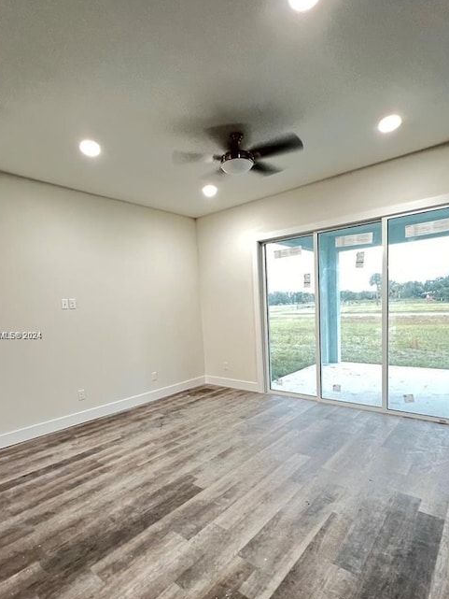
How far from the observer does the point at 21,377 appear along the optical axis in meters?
3.31

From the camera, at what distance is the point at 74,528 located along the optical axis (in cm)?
186

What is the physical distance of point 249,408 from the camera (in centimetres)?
399

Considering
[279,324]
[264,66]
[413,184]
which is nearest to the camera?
[264,66]

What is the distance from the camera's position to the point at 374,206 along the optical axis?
3.80m

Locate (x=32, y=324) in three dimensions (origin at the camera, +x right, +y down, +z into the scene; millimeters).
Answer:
(-2114, 297, 3470)

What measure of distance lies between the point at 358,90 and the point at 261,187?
183 centimetres

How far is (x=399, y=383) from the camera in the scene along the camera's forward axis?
3.69 meters

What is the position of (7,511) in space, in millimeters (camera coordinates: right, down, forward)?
(-1513, 1484, 2048)

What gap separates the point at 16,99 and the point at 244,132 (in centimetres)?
166

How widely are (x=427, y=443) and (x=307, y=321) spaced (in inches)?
78.8

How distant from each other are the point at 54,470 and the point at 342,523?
2.32 meters

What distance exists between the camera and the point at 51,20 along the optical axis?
68.7 inches

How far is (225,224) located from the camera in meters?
5.09

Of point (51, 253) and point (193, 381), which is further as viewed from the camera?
point (193, 381)

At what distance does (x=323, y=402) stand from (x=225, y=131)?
10.8 feet

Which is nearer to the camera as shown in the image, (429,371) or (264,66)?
(264,66)

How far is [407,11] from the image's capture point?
1847 millimetres

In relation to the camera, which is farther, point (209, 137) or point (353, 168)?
point (353, 168)

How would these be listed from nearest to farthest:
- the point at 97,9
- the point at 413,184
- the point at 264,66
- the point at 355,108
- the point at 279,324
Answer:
the point at 97,9, the point at 264,66, the point at 355,108, the point at 413,184, the point at 279,324

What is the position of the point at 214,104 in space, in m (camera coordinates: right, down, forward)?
(-0.08, -1.38, 2.49)

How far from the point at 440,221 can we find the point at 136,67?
3.14m

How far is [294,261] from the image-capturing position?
4.55 m
